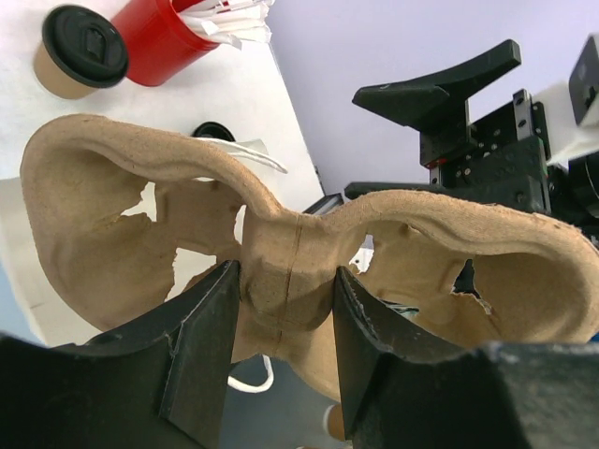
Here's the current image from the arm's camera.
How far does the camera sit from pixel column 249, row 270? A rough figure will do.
6 inches.
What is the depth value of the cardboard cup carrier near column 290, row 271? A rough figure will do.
5 inches.
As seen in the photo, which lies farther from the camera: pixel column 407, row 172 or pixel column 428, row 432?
Pixel column 407, row 172.
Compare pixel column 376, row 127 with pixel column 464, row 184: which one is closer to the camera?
Pixel column 464, row 184.
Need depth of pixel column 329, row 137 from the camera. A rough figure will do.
35 inches.
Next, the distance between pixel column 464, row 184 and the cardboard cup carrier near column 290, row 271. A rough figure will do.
8 inches.
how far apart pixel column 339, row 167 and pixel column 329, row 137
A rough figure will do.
3 inches.
